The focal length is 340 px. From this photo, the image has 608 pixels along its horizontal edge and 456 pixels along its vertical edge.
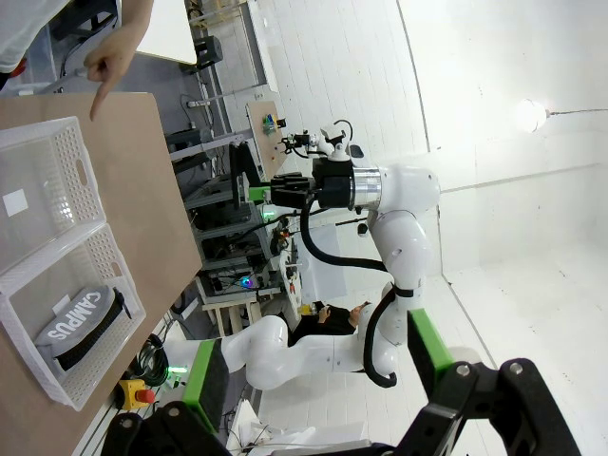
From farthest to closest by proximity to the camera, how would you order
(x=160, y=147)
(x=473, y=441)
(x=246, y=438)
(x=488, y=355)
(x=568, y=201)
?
(x=568, y=201) → (x=488, y=355) → (x=473, y=441) → (x=246, y=438) → (x=160, y=147)

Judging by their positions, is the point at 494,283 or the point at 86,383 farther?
the point at 494,283

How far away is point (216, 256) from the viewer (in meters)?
2.86

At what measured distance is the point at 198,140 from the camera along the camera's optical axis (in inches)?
99.59

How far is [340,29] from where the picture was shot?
11.258 feet

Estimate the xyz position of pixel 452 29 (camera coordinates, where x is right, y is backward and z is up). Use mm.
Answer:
(1708, -3268, 2366)

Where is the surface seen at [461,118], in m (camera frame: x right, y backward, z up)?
(1.854, -3.677, 1.375)

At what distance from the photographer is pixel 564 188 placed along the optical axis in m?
3.81

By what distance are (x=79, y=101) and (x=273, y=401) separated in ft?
10.52

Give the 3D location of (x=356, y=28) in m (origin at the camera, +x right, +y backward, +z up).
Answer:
(0.579, -3.409, 2.316)

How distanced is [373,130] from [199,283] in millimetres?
2561

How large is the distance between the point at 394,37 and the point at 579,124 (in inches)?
109.44

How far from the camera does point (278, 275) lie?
285.5 cm

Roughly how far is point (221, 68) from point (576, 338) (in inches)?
194.32

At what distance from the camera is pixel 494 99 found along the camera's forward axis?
3522 millimetres

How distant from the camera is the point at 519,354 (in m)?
2.77

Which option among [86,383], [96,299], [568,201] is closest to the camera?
[86,383]

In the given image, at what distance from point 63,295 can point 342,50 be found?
3.83m

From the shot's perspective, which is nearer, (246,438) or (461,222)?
(246,438)

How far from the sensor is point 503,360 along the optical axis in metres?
2.78

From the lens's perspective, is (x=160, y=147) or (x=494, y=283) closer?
(x=160, y=147)

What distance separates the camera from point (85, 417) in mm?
472

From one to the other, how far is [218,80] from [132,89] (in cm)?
177.7
